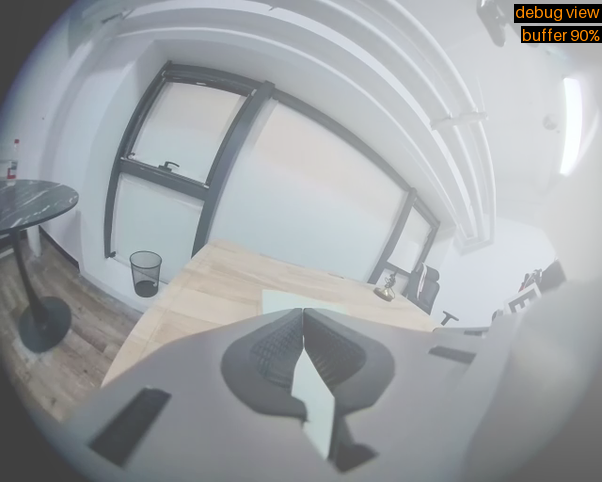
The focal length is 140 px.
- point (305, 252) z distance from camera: 110.8 cm.
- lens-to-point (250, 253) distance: 58.4 cm.
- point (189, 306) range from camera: 21.2 cm.
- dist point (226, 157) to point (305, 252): 84.9 cm.
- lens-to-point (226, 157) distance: 70.8 cm.
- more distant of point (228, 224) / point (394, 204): Point (394, 204).
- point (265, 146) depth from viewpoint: 82.2 cm.
